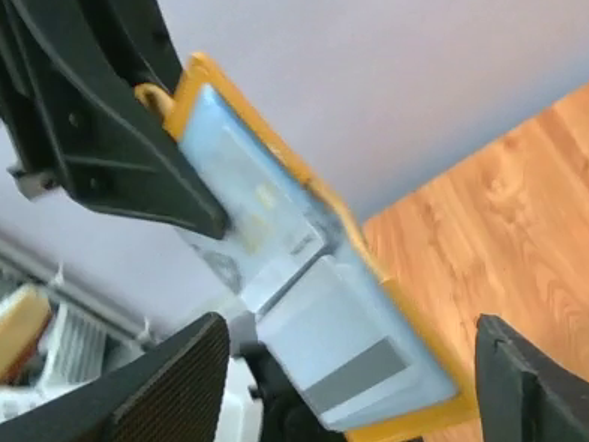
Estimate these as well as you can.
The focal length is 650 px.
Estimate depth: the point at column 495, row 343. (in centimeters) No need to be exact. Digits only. 12
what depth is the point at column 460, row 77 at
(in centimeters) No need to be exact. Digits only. 72
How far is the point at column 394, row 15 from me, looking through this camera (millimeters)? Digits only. 671
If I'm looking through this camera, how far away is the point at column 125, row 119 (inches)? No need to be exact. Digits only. 10
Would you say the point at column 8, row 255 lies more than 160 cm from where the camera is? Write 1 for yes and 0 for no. 0
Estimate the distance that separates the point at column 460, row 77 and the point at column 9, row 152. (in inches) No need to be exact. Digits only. 19
